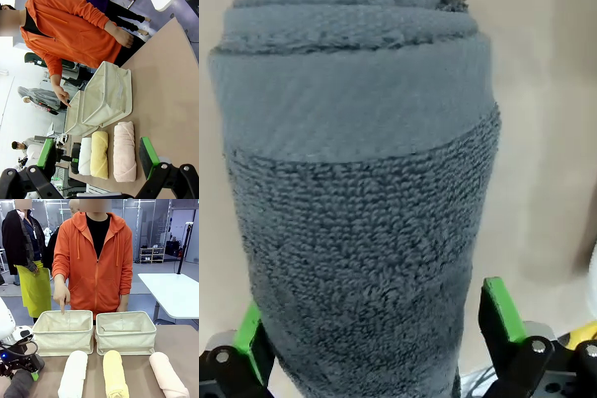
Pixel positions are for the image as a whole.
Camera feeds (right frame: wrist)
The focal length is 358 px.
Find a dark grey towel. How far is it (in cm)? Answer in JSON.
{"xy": [357, 195], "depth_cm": 7.4}
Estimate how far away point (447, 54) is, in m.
0.066
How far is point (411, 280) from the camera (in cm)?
8.5
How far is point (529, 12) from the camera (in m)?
0.140
